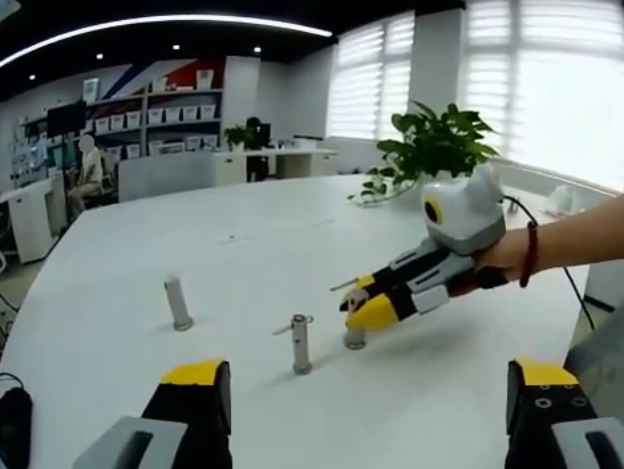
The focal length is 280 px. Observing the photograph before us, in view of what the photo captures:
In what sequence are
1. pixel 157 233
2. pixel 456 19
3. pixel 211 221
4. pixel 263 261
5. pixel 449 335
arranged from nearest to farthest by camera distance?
1. pixel 449 335
2. pixel 263 261
3. pixel 157 233
4. pixel 211 221
5. pixel 456 19

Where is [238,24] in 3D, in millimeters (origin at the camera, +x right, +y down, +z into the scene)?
(-1410, -3441, 3625)

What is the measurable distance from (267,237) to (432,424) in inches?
18.64

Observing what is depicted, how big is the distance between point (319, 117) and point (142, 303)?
4486 mm

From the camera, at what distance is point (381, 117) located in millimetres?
3253

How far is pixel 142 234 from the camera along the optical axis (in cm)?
59.5

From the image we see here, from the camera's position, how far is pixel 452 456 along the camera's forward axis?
0.15 metres

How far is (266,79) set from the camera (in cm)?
487.3

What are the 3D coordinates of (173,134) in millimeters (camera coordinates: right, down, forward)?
(-2469, -1694, 4254)

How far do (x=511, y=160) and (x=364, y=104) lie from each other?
2.18 meters

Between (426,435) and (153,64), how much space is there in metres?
5.83

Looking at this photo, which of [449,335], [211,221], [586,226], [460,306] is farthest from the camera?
[211,221]

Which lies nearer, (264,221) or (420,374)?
(420,374)

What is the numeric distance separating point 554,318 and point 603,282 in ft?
6.80

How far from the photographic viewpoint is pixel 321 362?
10.36 inches

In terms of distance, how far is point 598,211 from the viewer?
168mm

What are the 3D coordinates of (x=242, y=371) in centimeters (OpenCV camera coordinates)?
(-7.3, 13.2, 24.9)

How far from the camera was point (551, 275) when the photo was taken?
1.341 feet

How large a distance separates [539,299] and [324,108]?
439.7 cm

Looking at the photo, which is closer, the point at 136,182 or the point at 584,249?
the point at 584,249

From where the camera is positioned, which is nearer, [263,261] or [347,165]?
[263,261]

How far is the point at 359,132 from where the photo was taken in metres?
3.65

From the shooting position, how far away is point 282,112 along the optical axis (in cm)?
523.5
